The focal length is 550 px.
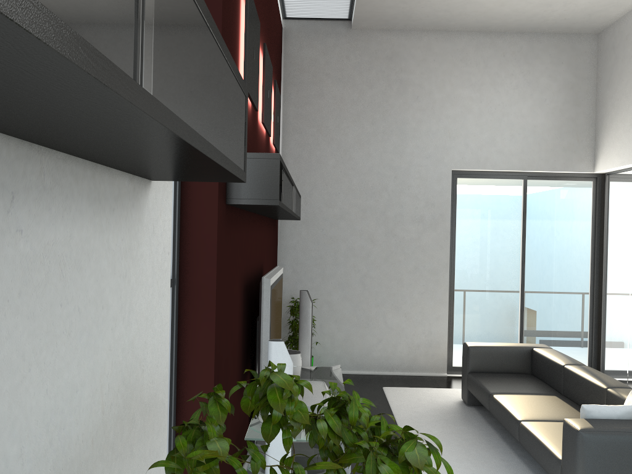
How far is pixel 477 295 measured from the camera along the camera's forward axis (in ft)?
23.8

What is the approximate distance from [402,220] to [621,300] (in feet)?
9.29

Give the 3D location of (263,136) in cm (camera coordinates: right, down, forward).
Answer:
(-49, -94, 514)

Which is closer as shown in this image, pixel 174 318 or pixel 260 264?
pixel 174 318

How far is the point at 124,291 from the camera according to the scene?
154 centimetres

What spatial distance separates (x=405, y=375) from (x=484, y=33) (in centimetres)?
458

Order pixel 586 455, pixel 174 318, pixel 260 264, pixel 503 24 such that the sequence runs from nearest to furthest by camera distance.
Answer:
pixel 174 318 < pixel 586 455 < pixel 260 264 < pixel 503 24

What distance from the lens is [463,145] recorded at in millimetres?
7140

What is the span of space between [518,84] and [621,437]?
5.03 meters

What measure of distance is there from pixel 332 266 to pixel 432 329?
5.03 ft

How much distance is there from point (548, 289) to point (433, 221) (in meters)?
1.80

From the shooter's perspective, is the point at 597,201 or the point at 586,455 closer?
the point at 586,455

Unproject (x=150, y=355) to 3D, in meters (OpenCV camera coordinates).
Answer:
(-0.54, 0.39, 1.79)

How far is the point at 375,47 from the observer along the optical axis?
714 cm

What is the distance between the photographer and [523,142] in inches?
281

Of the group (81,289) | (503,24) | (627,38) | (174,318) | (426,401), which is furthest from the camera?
(503,24)

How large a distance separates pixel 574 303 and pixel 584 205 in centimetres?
130

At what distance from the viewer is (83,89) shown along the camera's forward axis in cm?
62

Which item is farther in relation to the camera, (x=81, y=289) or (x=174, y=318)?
(x=174, y=318)

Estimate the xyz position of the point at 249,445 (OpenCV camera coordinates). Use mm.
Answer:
(-158, 493, 1294)

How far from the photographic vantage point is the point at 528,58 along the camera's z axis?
23.4 feet

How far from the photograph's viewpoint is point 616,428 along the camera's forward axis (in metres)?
3.38

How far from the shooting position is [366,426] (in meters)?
1.41
